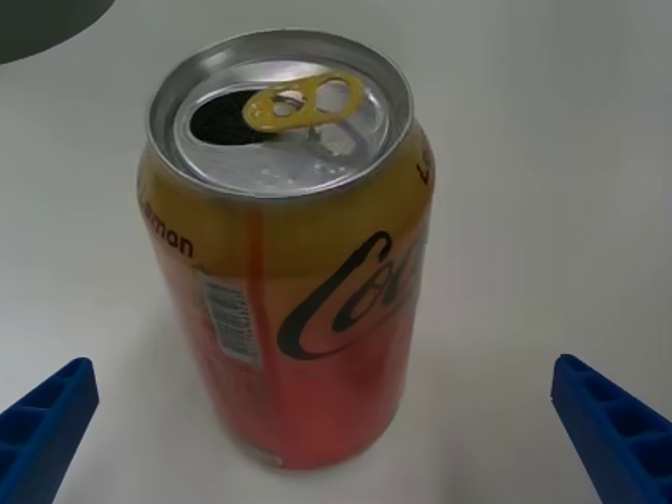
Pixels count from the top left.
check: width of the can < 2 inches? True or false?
false

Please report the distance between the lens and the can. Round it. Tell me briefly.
5 inches from the camera.

